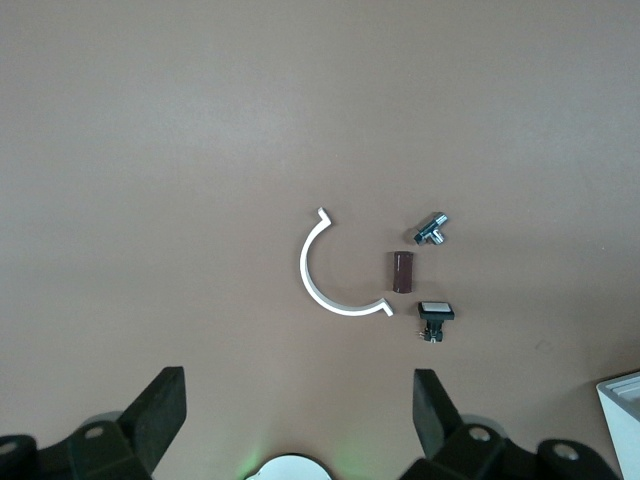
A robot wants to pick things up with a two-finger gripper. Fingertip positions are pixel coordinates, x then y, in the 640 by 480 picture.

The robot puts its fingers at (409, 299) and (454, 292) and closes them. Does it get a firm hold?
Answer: No

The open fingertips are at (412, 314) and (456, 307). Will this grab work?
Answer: Yes

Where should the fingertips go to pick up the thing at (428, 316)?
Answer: [[411, 317], [456, 315]]

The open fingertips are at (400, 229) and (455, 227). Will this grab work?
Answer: Yes

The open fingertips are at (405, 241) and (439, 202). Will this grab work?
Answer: No

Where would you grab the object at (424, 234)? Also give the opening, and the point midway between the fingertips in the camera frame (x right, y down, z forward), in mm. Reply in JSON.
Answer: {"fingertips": [[412, 247], [445, 206]], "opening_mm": 78, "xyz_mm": [162, -26, 592]}

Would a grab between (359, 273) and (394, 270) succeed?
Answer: No

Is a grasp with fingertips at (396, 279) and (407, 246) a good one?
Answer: No

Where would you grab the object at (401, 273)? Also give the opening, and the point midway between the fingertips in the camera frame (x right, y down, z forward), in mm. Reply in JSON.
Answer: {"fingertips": [[387, 270], [416, 270]], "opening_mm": 45, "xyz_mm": [123, 41, 606]}

